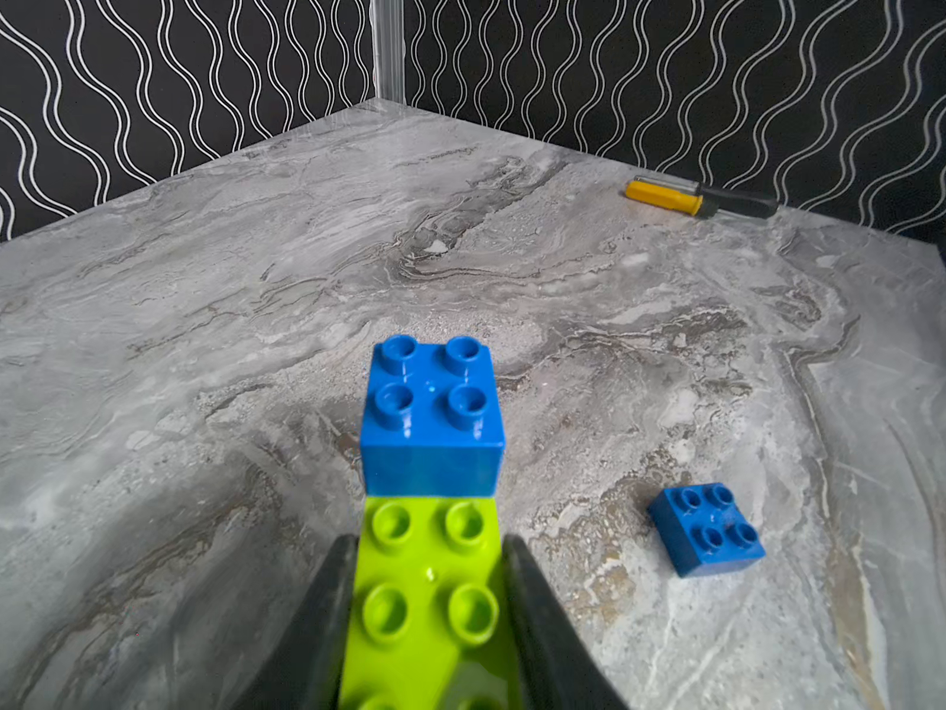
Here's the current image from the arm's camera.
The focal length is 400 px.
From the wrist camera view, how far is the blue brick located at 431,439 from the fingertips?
3.1 centimeters
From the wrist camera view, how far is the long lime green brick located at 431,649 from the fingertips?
2.6 centimeters
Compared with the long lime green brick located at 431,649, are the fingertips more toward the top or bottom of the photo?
top
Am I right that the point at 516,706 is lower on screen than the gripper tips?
yes
